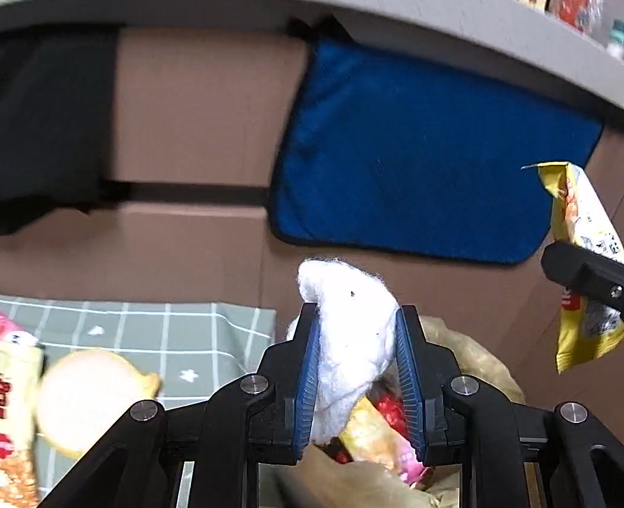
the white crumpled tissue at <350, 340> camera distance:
3.9 inches
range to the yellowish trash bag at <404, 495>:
8.0 inches
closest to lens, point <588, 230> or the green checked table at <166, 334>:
Point <588, 230>
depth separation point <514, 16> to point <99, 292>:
4.7 inches
